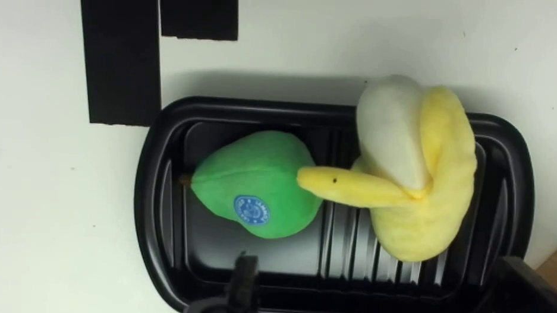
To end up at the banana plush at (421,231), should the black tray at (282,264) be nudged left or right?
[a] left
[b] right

[b] right

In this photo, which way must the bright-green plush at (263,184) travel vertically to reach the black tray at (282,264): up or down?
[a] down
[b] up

[a] down

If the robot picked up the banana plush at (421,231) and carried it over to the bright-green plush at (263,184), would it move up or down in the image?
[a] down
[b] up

[b] up

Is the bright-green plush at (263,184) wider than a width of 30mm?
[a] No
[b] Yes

[b] Yes

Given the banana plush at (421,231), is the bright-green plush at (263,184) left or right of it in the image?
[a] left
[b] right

[a] left

